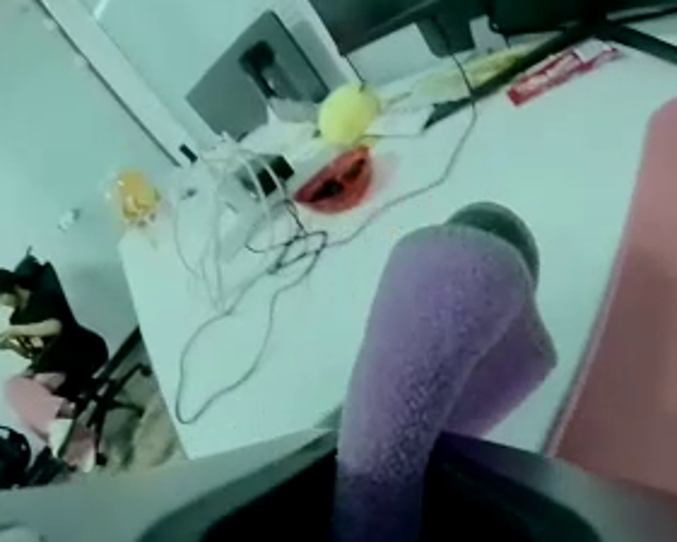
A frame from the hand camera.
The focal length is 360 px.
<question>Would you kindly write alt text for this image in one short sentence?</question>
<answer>Purple gripper fingers reach over a cluttered white table.</answer>
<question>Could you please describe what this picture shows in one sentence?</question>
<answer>A tilted wrist-camera view shows purple, soft-looking gripper fingers over a white table with tangled cables, a round yellow object, a red object and monitors, while a person in dark clothes sits in the background.</answer>
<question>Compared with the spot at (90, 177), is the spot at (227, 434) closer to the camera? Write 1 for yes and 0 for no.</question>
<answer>1</answer>
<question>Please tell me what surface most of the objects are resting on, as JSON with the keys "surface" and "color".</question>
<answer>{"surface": "table", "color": "white"}</answer>
